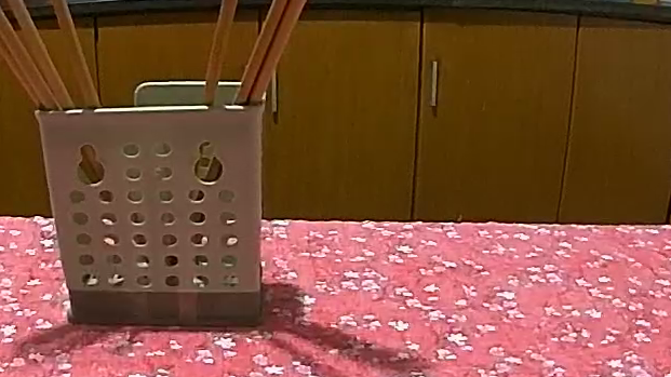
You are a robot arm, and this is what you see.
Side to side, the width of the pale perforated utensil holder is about 12.9 cm.
